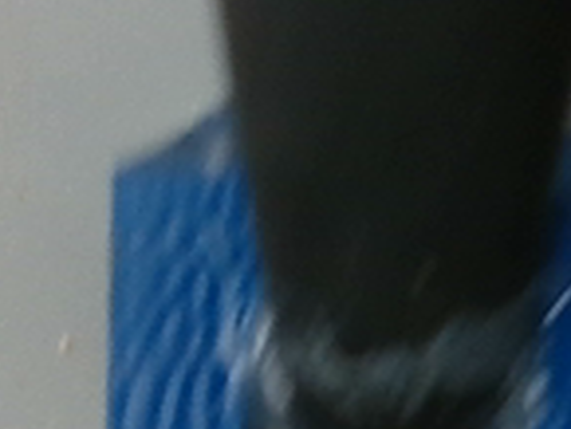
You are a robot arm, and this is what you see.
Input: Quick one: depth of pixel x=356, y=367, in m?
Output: 0.09m.
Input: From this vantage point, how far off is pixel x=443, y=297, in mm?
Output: Maybe 88mm.
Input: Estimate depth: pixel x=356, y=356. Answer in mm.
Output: It's roughly 93mm from the lens.
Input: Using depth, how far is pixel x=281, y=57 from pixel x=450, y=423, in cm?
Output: My estimate is 4cm.
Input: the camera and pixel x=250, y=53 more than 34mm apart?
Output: Yes.
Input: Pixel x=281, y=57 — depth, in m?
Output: Its depth is about 0.08m.
